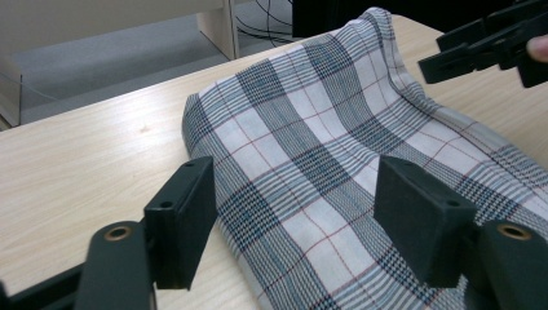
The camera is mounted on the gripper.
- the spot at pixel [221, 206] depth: 21.2cm.
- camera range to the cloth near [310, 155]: 23.2cm.
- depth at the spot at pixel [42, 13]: 112.3cm.
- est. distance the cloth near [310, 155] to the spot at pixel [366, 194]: 5.3cm.
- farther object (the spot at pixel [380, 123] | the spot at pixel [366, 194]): The spot at pixel [380, 123].
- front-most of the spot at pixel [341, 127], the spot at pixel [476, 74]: The spot at pixel [341, 127].
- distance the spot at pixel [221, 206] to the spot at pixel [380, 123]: 17.1cm.
